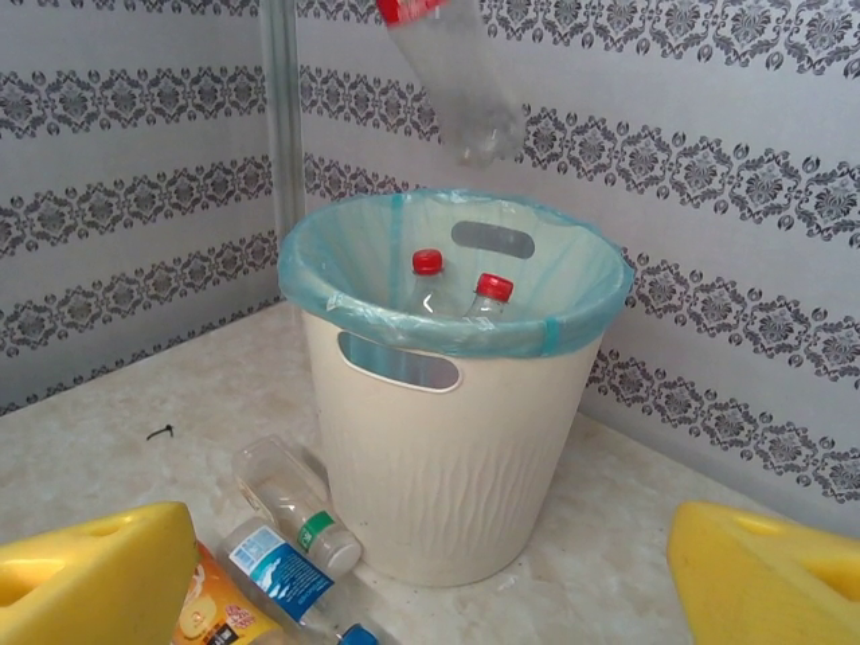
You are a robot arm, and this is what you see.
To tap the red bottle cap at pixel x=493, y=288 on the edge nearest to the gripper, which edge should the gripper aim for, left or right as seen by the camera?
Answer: left
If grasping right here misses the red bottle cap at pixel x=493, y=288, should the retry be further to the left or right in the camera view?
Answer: right
